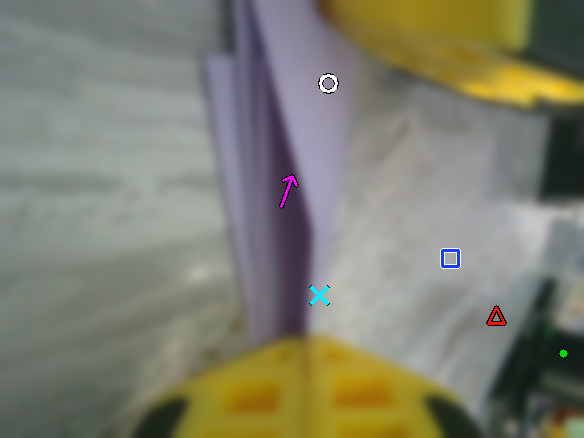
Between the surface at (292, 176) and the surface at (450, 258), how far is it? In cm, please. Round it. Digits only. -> 12
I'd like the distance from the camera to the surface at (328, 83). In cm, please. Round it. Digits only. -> 9
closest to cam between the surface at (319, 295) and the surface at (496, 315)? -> surface at (319, 295)
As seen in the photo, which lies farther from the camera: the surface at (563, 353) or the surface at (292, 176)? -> surface at (563, 353)
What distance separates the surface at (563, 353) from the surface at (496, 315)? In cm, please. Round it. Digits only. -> 12
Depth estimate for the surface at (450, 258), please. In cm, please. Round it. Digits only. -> 18
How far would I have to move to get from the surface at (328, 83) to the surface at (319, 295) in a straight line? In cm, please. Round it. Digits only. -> 5
